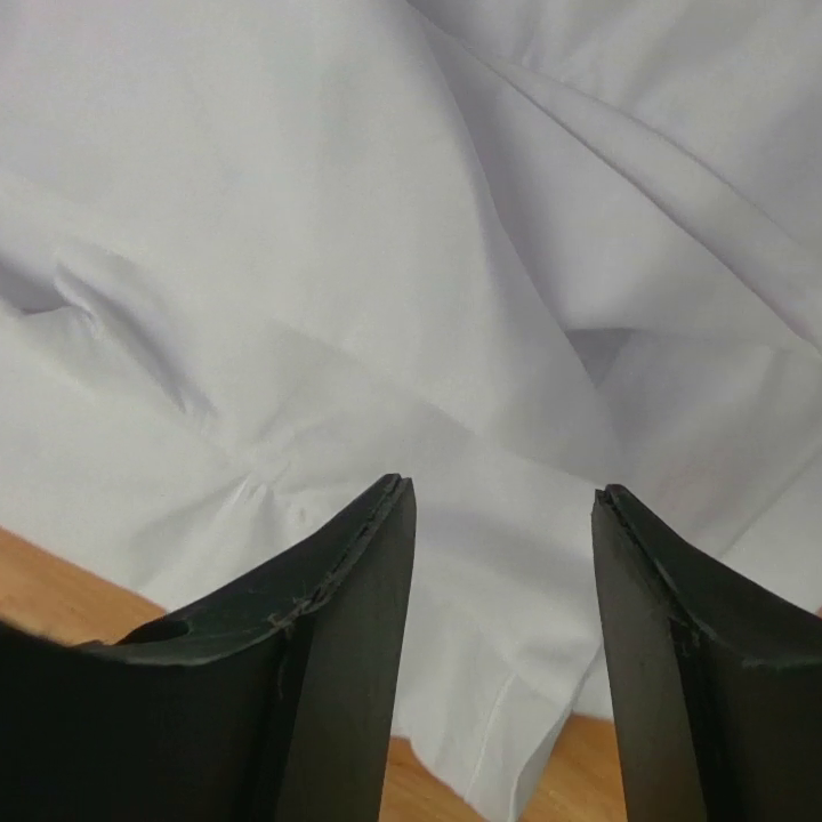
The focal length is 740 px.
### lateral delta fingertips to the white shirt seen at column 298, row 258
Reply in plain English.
The lateral move that lines the hand up with the white shirt seen at column 298, row 258 is 61 millimetres to the left.

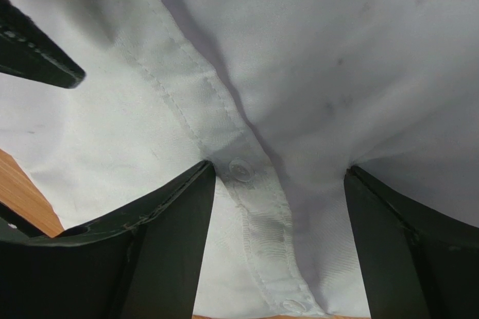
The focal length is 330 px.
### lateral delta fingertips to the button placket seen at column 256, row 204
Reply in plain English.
The lateral move that lines the hand up with the button placket seen at column 256, row 204 is 12 millimetres to the left.

